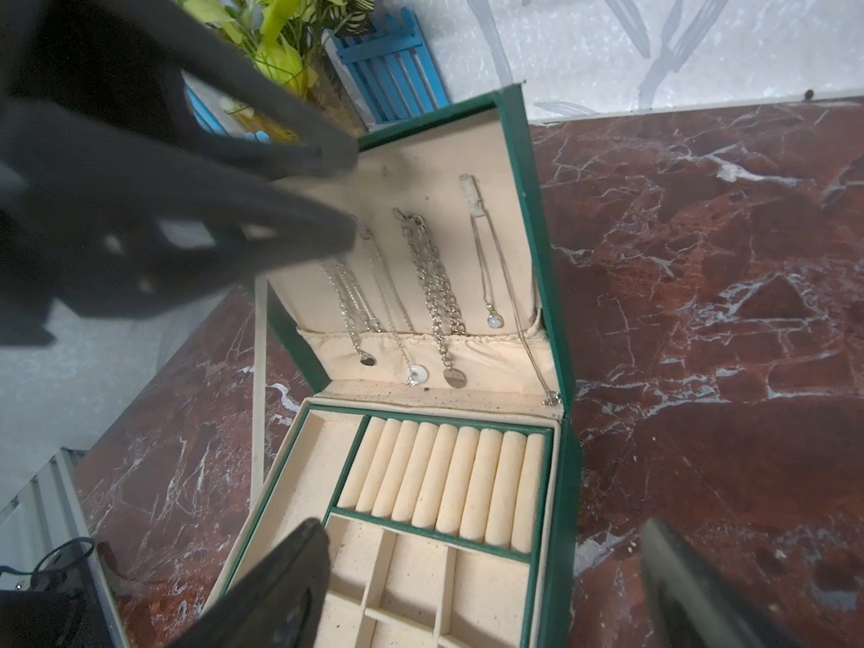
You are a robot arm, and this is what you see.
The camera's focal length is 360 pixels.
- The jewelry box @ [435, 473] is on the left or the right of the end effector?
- Left.
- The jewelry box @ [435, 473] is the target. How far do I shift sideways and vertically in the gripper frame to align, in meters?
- Left by 0.03 meters; down by 0.10 meters.
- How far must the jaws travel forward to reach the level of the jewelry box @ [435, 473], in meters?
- 0.11 meters.
